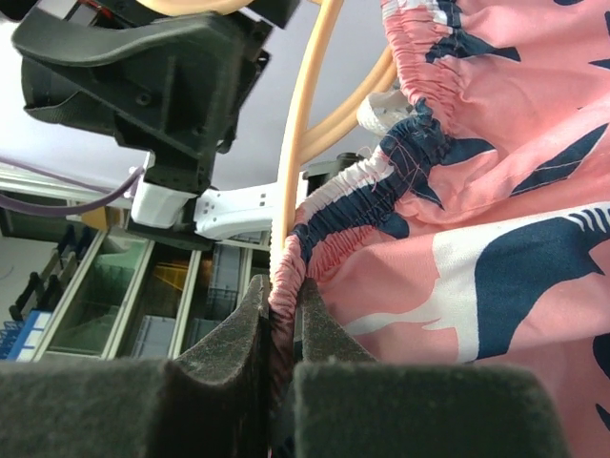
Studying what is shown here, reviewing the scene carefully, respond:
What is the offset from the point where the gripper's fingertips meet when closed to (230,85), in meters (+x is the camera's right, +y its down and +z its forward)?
(-0.025, -0.078, 0.018)

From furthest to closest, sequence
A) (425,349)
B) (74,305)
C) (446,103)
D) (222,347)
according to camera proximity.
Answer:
(74,305)
(446,103)
(425,349)
(222,347)

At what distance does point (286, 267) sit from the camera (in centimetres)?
12.6

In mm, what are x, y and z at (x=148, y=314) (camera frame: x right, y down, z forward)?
(-919, 500, 2412)

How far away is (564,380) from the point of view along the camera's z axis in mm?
141

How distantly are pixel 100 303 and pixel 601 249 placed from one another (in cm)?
284.3

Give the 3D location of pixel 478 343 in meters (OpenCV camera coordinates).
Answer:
(0.057, 0.037, 0.134)

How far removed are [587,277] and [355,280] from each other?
78 mm

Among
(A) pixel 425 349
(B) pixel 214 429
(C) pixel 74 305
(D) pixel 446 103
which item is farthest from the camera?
(C) pixel 74 305

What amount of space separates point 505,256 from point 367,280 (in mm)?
48

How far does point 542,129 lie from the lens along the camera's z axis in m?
0.162

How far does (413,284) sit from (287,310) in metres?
0.051

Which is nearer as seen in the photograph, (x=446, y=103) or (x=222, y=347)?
(x=222, y=347)

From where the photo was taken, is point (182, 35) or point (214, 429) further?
point (182, 35)

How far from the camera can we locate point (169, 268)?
2.603m

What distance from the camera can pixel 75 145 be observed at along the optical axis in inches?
26.87

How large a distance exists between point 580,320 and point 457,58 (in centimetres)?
10.3

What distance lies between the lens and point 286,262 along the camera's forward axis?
126mm

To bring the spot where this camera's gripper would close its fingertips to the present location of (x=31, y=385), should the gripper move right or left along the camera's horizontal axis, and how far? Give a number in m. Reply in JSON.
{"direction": "left", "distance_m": 0.017}

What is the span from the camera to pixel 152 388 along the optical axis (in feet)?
0.108

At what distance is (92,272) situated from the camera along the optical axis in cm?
258.3

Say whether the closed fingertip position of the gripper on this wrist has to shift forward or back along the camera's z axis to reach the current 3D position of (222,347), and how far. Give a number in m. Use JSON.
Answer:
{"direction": "back", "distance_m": 0.066}

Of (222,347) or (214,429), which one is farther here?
(222,347)

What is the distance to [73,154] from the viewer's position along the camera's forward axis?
694 mm

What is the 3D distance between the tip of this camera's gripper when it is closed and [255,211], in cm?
37.2

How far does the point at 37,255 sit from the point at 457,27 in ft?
10.801

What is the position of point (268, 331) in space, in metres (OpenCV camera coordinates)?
(-0.009, 0.025, 0.102)
